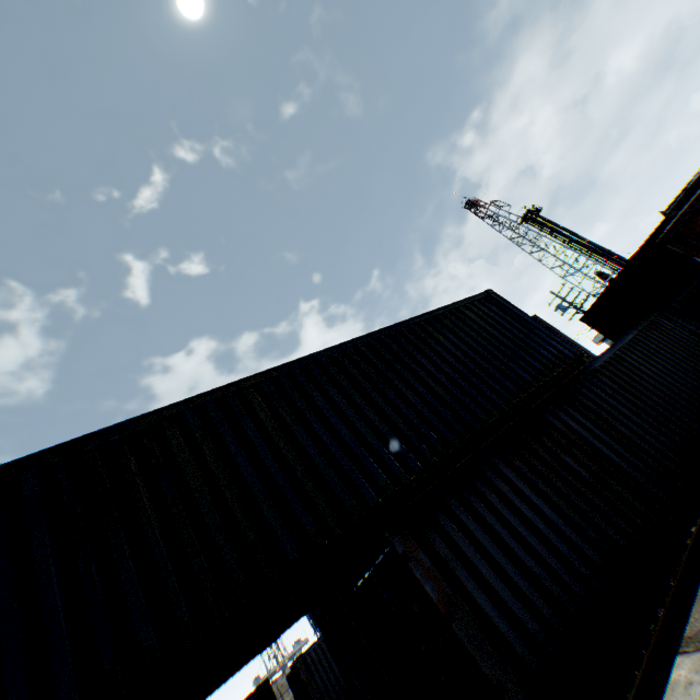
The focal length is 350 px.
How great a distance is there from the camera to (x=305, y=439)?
5094 millimetres

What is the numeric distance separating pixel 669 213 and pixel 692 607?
22.0ft

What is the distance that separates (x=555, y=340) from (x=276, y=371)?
6.69 metres

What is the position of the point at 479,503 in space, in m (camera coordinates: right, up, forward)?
(1.85, -2.19, 4.99)

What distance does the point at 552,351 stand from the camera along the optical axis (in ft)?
26.6

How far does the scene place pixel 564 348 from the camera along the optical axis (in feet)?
27.2

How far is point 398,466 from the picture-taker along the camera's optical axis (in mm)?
5090

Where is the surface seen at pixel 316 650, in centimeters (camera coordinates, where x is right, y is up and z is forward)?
(-166, -1496, 1744)

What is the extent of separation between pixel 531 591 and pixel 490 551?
22.8 inches

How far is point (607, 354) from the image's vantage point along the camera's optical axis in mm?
8578

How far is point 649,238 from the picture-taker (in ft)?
60.1

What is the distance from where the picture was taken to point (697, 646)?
3920 mm

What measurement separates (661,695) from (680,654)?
0.56 m

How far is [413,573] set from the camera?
410cm

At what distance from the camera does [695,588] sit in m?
4.69

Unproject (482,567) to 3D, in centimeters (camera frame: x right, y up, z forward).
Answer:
(166, -271, 437)
